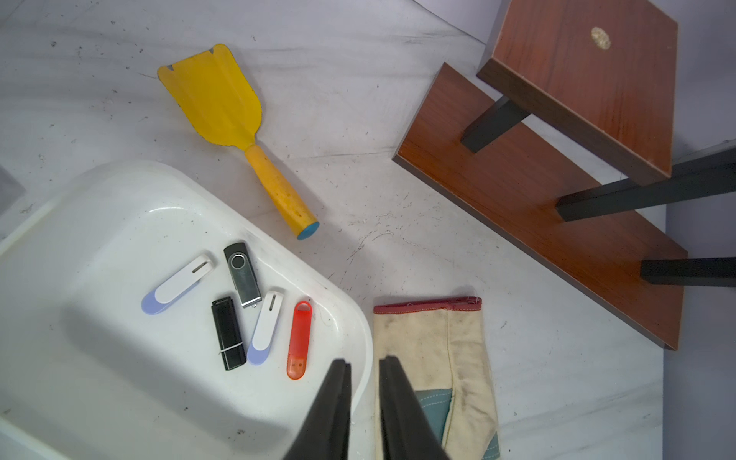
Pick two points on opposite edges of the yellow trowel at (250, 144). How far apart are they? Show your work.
Actual size ≈ 20.2 cm
Edge pixels: (189, 57), (313, 233)
Apparent size = sqrt((313 - 189)^2 + (233 - 57)^2) = 215 px
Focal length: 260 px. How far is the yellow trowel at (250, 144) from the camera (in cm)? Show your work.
Depth = focal length * actual size / apparent size = 260 * 20.2 / 215 = 24.4 cm
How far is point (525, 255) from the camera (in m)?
0.34
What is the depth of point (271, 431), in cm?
23.0
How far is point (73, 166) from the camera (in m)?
0.23
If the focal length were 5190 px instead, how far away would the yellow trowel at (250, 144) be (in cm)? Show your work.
Depth = focal length * actual size / apparent size = 5190 * 20.2 / 215 = 487.6 cm
